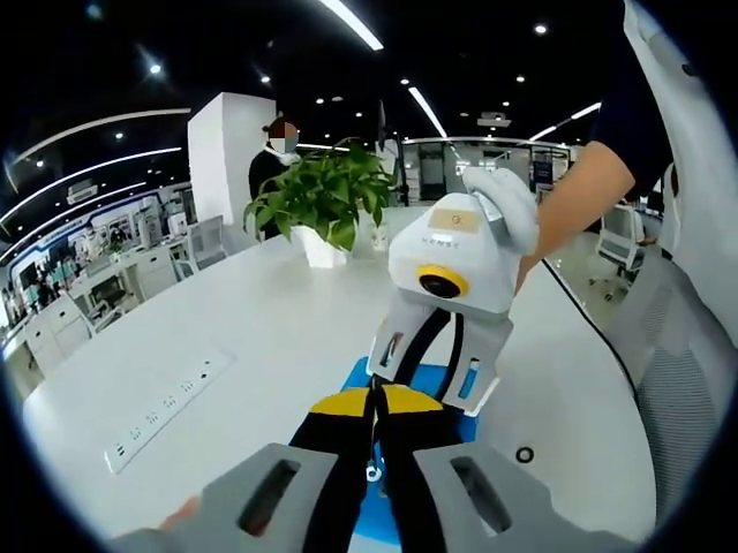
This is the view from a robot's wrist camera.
Query: Say the depth of the white pillar near <225, 151>.
Result: 232.8 cm
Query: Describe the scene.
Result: A gripper with black and yellow fingertips reaches over a white table, meeting another white gripper held by a gloved hand above a blue surface. A potted plant and a power strip are also on the table. Behind it is an office with a dark ceiling, desks, chairs and a person standing near a white pillar.
Query: How far would I have to move to get from the potted plant near <324, 202> to the white pillar near <225, 151> in a straight line?
Result: 285.8 cm
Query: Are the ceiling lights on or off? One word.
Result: On
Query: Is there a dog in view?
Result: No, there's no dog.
Query: Please verify whether the lens is less than 26 cm from the potted plant near <324, 202>.
Result: No
Query: What's the depth to the spot at <233, 402>?
Result: 24.3 cm
